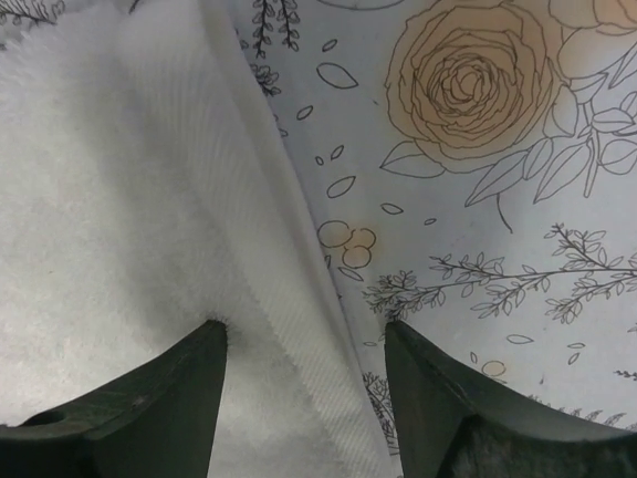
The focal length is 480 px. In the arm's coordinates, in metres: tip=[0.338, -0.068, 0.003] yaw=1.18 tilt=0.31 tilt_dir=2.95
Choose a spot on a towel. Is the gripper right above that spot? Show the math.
Towel: at (70, 207)
Going straight down, the gripper lands at: (304, 327)
Gap right in the picture ≈ -0.064 m
Gap up in the picture ≈ 0.040 m
Picture right, in the arm's axes = (cos(yaw), sin(yaw)) = (cos(1.18), sin(1.18)) = (0.381, 0.925)
Picture up, in the arm's axes = (-sin(yaw), cos(yaw)) = (-0.925, 0.381)
Move = gap right × picture right + gap up × picture up = -0.064 × (0.381, 0.925) + 0.040 × (-0.925, 0.381) = (-0.061, -0.044) m
Target = tip + move = (0.338, -0.068) + (-0.061, -0.044) = (0.277, -0.112) m
Distance to move = √((-0.061)² + (-0.044)²) = 0.075 m
Lined up (within 0.02 m)? 0.075 ≥ 0.02, so no
